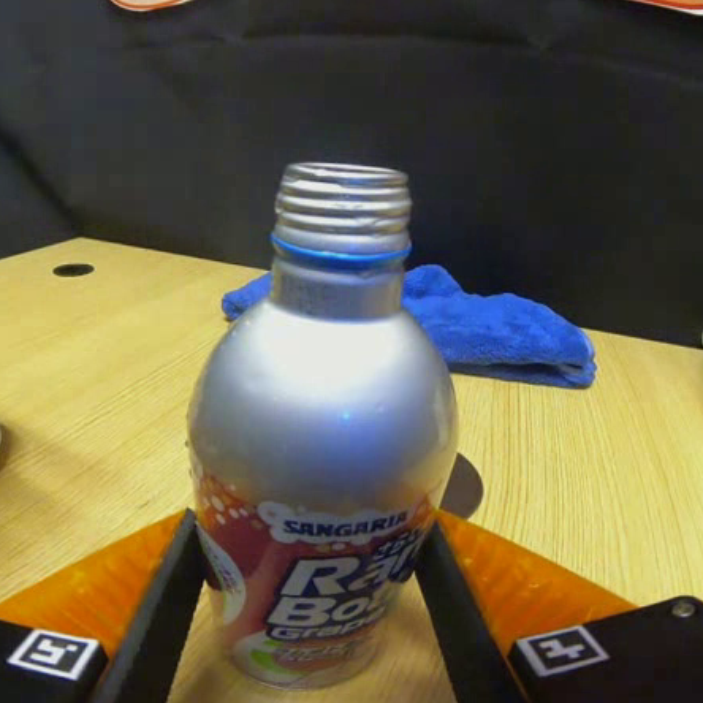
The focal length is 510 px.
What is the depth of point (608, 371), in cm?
36.7
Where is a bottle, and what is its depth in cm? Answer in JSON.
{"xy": [323, 393], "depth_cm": 8.6}
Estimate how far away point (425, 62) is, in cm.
38.7
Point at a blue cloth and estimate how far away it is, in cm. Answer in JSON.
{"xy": [499, 338], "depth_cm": 36.3}
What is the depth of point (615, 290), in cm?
40.8
